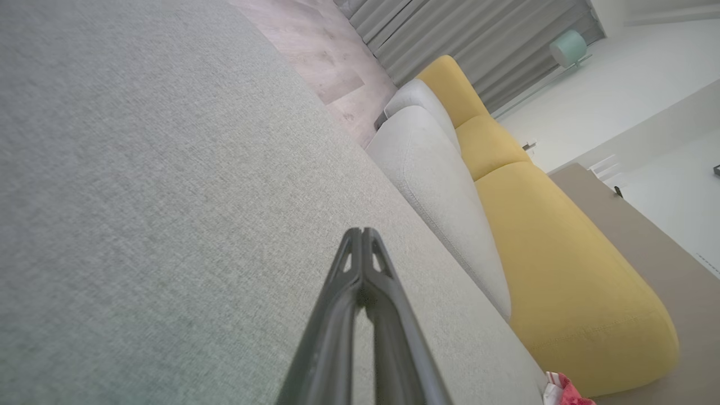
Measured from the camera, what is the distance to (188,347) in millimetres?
113

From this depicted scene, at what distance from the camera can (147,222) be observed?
0.405 feet

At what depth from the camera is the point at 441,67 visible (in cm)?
249.7

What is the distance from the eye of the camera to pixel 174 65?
0.186m

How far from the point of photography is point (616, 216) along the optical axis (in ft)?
3.940

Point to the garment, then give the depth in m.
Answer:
(566, 391), 0.419 m

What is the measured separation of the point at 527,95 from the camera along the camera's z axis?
2.933m

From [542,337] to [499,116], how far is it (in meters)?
2.940

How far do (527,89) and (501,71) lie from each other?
376 millimetres

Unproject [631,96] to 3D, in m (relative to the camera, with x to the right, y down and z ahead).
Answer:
(1.807, -0.786, 1.735)

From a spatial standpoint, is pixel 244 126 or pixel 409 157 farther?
pixel 409 157

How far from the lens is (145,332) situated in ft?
0.342

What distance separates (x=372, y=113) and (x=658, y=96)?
176.1cm

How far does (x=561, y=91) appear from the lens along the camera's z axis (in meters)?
2.488

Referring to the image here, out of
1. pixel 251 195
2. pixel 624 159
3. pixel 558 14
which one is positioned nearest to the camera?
pixel 251 195

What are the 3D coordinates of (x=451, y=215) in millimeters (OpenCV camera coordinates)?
(231, 3, 688)

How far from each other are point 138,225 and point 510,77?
383.0 cm

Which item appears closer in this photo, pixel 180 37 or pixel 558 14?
pixel 180 37
